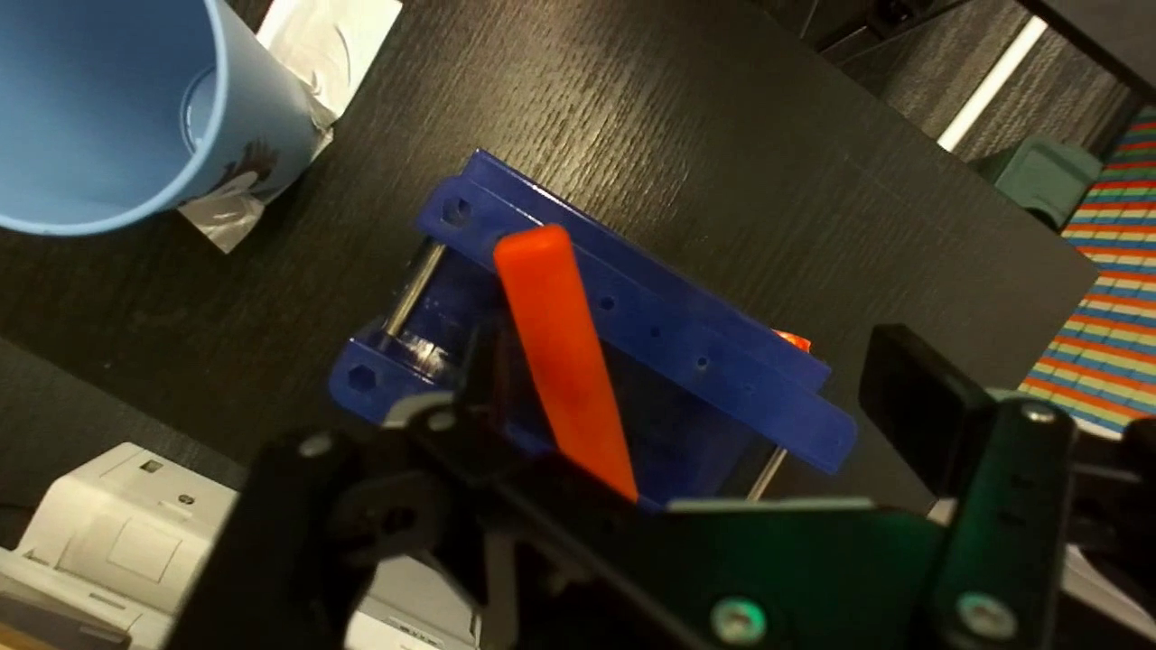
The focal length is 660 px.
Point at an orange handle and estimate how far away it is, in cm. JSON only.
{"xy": [536, 263], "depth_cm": 14.9}
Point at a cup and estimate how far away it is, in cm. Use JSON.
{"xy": [154, 109], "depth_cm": 26.7}
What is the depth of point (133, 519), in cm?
109.0
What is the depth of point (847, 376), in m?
0.34
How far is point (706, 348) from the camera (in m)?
0.25
